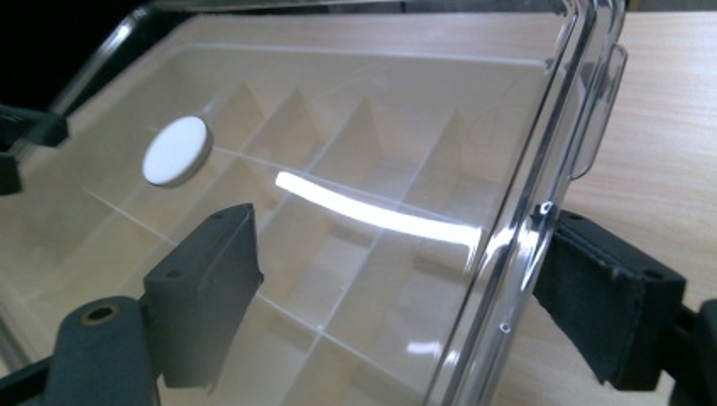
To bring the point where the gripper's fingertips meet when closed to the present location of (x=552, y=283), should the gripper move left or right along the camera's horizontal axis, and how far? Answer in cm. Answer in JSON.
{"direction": "right", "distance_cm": 3.8}

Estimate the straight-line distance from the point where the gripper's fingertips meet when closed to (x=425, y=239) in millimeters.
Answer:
69

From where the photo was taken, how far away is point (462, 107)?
7.23 inches

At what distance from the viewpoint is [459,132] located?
19.5 cm

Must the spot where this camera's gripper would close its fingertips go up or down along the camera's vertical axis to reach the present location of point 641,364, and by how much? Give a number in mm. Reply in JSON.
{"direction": "down", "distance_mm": 22}

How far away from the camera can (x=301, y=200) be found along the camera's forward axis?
0.636 ft

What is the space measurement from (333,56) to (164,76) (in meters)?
0.156

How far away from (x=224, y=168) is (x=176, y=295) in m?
0.169

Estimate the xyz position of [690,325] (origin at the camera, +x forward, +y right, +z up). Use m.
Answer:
(0.065, 0.059, -0.022)

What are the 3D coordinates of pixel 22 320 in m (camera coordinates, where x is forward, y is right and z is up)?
(0.175, -0.160, -0.056)

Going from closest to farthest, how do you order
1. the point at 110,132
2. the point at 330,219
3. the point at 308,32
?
the point at 330,219 < the point at 110,132 < the point at 308,32

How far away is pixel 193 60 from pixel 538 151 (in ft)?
0.874

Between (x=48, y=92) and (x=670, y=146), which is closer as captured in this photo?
(x=670, y=146)

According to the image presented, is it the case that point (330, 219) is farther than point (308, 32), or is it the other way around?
point (308, 32)

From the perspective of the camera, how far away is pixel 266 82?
0.849 feet

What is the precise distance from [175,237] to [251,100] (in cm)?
13.1

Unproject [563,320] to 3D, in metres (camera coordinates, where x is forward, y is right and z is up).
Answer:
(0.085, 0.048, -0.027)

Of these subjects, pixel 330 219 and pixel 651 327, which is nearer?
pixel 651 327

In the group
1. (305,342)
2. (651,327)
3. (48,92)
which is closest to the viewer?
(651,327)

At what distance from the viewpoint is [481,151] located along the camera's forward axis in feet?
0.642

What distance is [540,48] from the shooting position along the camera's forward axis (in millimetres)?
268

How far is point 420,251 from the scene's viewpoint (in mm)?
187

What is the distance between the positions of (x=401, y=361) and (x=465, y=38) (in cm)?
26.2

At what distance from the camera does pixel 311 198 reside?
0.651 feet

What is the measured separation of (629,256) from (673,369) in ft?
0.067

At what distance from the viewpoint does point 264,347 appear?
0.191 meters

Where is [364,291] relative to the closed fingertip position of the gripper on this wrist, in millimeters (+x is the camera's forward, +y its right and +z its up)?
(43, -6, -29)
